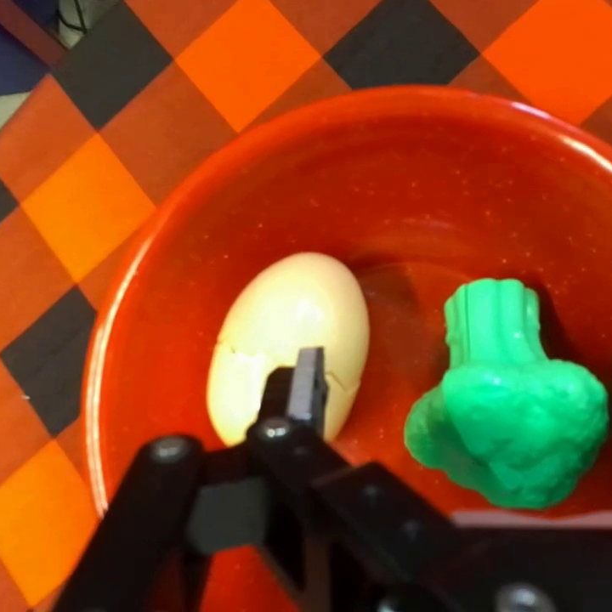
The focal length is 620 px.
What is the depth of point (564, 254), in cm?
16.8
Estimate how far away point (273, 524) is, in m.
0.119
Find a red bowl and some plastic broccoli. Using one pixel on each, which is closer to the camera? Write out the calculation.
Red bowl: at (433, 184), depth ≈ 17.4 cm
Plastic broccoli: at (508, 426), depth ≈ 14.2 cm
Compare the depths: 14.2 < 17.4
Closer: plastic broccoli
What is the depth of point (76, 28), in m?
1.031
